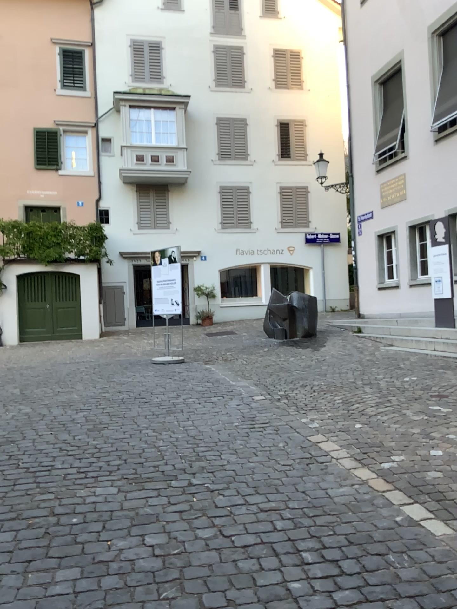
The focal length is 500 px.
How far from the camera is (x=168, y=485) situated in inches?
139

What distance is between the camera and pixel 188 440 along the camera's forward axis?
15.1ft

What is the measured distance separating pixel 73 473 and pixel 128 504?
2.54 feet

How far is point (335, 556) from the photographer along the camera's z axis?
8.42 feet

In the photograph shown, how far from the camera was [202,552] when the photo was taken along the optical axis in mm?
2617

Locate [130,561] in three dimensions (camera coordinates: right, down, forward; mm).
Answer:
(-485, 1325, 2537)

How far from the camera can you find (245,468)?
3.83 m

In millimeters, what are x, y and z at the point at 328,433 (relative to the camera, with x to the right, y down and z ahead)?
(920, 1231, 4598)

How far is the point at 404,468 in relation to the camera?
12.0 feet

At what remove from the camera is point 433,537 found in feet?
8.96

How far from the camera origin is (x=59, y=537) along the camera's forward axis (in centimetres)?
282

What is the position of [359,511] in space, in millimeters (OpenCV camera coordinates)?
(800, 1296, 3062)

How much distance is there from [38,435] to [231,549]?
9.73 feet

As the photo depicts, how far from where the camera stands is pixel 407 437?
14.1ft
